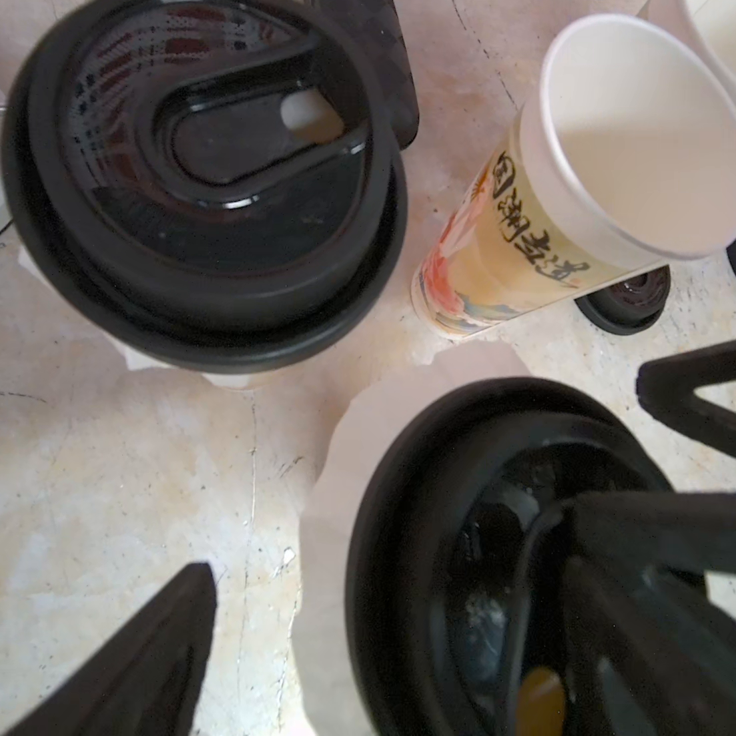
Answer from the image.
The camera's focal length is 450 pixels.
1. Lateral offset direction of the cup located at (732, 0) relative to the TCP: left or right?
My answer: right.
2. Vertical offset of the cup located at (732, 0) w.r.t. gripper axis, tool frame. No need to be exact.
You need 12 cm up.
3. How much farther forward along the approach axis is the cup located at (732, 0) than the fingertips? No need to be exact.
That'd be 19 cm.
